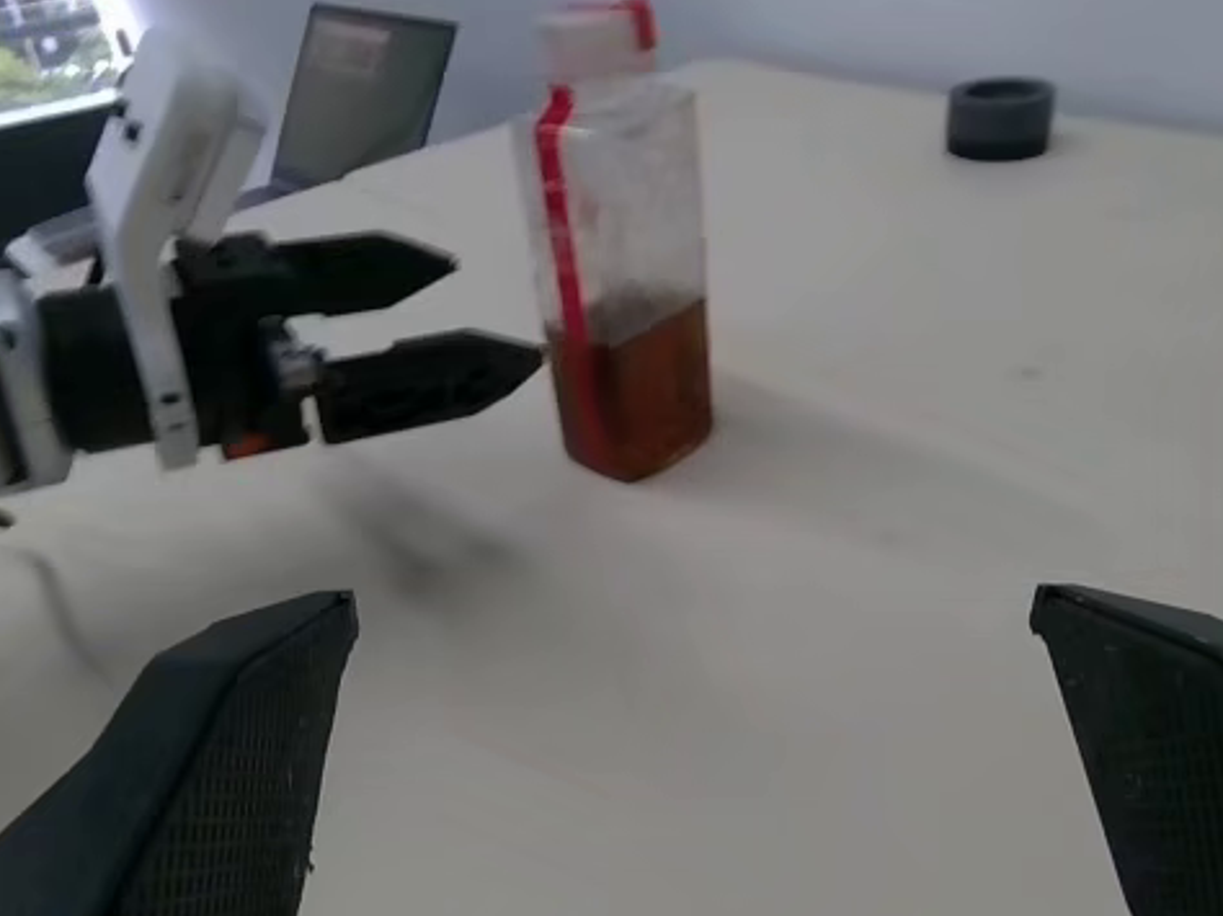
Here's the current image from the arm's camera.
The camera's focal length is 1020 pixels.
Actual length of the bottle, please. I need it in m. 0.166 m
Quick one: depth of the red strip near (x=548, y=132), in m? 0.333 m
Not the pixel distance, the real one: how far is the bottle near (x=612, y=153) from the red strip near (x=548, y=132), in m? 0.022 m
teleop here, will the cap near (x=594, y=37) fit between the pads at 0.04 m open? yes
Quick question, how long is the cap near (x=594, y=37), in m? 0.039 m
